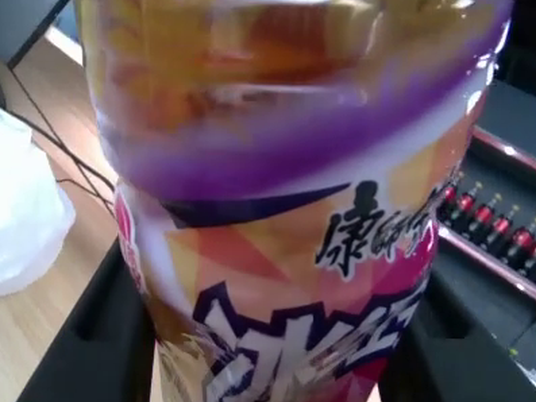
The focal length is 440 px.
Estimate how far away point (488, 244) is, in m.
1.736
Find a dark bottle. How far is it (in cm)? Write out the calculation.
Position in the image: (519, 246)
Edges: (509, 264), (533, 219)
Size in the image = √((533 - 509)² + (264 - 219)²) = 51 px
Actual size ≈ 20.9 cm
Depth = focal length × actual size / size in the image = 440 × 20.9 / 51 = 180.3 cm
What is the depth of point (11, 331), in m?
0.320
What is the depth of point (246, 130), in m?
0.056
